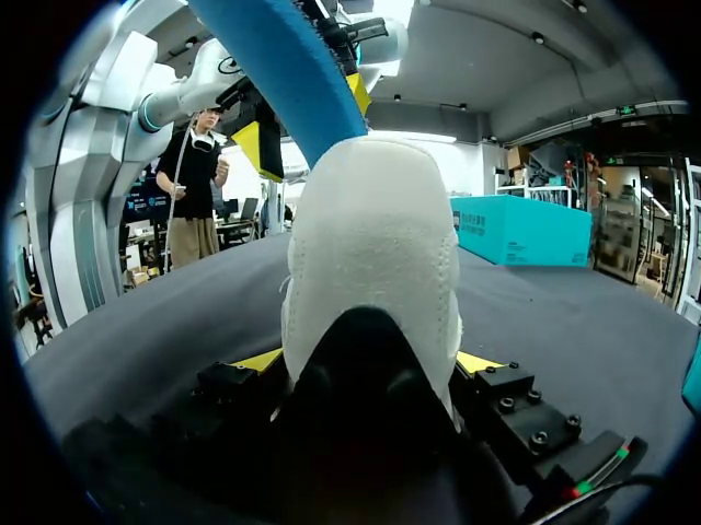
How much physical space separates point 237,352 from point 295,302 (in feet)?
0.364

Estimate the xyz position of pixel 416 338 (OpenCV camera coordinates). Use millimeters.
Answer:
(16, 22, 71)

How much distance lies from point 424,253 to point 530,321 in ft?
0.630

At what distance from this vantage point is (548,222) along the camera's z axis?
1.184 ft

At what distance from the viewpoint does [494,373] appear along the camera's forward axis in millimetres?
70

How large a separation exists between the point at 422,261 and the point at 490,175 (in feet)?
18.262

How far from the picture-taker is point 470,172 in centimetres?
455.5

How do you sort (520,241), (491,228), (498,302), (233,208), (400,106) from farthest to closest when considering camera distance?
1. (233,208)
2. (400,106)
3. (491,228)
4. (520,241)
5. (498,302)

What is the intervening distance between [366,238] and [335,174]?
2.5 centimetres

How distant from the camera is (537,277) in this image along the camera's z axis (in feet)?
1.036

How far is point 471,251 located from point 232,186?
5.876 metres

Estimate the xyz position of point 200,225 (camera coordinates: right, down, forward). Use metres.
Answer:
(-1.070, -0.279, 1.179)

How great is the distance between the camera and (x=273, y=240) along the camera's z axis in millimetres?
716

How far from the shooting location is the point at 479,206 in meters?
0.472

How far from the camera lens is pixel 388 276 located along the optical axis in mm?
69

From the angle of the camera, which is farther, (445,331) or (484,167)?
(484,167)

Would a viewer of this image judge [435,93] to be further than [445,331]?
Yes

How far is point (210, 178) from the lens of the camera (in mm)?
1156

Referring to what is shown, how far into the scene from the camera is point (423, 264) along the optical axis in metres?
0.070

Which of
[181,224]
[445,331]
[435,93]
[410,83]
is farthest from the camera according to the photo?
[435,93]

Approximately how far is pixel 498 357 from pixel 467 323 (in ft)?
0.181

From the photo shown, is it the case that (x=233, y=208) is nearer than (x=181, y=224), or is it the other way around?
(x=181, y=224)

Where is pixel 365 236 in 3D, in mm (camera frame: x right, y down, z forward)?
(-1, -10, 68)
